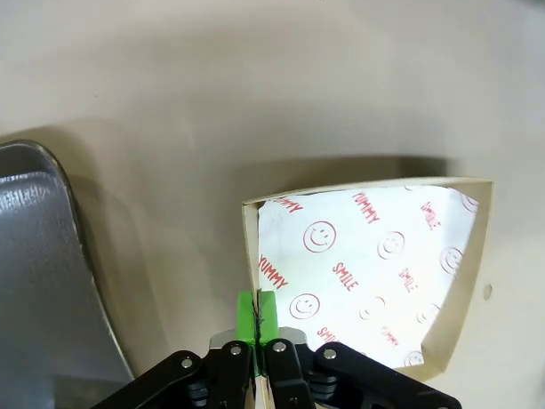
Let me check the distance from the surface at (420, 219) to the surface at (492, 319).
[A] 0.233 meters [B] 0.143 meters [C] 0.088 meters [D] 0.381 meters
B
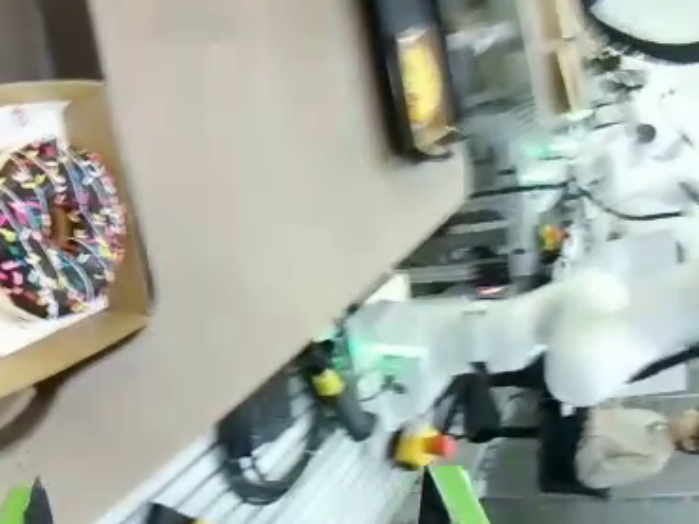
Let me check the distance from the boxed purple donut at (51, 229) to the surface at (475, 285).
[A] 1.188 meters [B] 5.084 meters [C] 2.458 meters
C
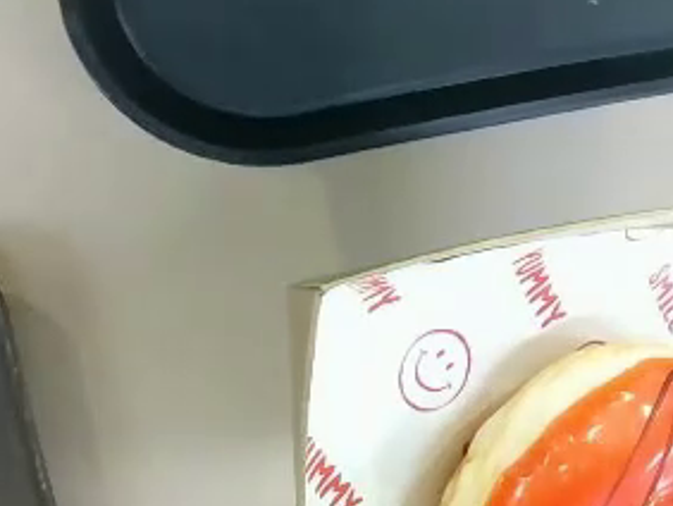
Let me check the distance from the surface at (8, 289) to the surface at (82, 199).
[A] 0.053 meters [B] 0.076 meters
A
